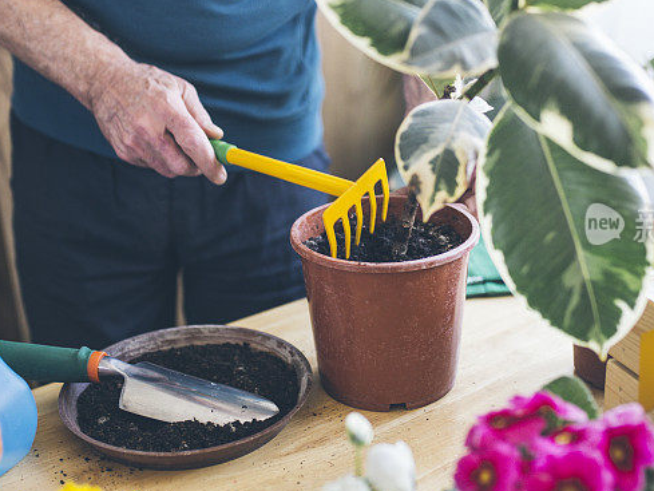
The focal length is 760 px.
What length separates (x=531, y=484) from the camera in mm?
468

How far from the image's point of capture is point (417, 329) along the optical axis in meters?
0.83

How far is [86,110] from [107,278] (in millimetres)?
293

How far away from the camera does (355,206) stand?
908 mm

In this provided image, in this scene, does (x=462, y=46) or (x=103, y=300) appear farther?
(x=103, y=300)

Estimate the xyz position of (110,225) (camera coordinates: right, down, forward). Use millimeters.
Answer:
(-365, -34, 1286)

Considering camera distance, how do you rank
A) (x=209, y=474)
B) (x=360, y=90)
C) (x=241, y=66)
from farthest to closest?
(x=360, y=90) > (x=241, y=66) > (x=209, y=474)

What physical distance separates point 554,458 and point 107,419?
0.53 metres

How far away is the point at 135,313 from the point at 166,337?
415 millimetres

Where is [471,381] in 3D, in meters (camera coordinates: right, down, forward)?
(0.17, 0.16, 0.91)

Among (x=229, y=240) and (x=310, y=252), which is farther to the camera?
(x=229, y=240)

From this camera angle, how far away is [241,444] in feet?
2.54

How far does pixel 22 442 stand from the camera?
0.80 meters

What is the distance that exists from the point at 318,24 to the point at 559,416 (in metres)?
1.78

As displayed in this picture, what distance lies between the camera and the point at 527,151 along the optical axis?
2.16ft

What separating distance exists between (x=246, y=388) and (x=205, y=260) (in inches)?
20.2

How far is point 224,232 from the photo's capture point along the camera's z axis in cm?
132

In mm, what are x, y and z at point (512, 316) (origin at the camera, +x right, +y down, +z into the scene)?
(258, 98, 1046)

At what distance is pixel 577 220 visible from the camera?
0.65 metres

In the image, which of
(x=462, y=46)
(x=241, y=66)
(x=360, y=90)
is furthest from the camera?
(x=360, y=90)

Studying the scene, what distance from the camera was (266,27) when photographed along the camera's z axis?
1232mm

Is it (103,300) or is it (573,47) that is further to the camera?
(103,300)

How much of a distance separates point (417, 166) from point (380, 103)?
167 cm
